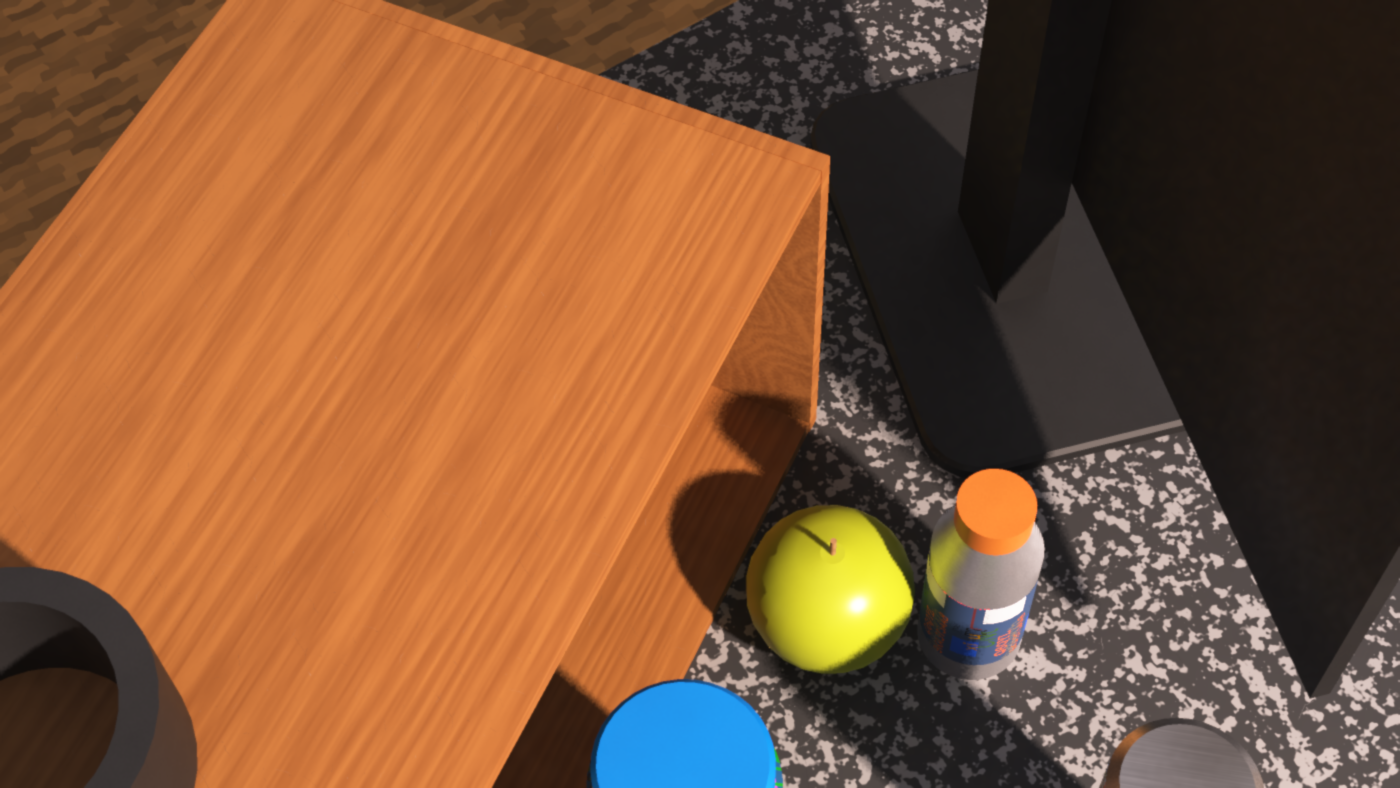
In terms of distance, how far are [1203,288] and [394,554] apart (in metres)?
0.312

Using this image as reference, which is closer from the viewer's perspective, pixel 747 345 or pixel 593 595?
pixel 593 595

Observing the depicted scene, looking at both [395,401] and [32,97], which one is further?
[32,97]

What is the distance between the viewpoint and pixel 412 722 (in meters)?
0.630

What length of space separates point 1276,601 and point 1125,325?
203mm

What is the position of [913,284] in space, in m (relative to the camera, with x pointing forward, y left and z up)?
(0.930, -0.099, 0.051)

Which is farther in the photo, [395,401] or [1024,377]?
[1024,377]

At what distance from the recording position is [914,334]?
3.004ft

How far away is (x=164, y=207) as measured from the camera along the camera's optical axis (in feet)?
2.427

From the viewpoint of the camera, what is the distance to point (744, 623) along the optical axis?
33.54 inches

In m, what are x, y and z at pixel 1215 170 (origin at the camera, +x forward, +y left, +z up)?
(0.707, -0.181, 0.079)

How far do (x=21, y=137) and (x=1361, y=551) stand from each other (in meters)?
1.472

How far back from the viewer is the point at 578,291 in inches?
28.19

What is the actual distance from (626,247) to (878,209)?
25.6 cm

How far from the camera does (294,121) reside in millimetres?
760

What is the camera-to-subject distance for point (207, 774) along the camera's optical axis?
62.3 cm

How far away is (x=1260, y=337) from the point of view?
702 millimetres

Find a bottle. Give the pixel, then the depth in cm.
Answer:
(981,576), 76.4 cm
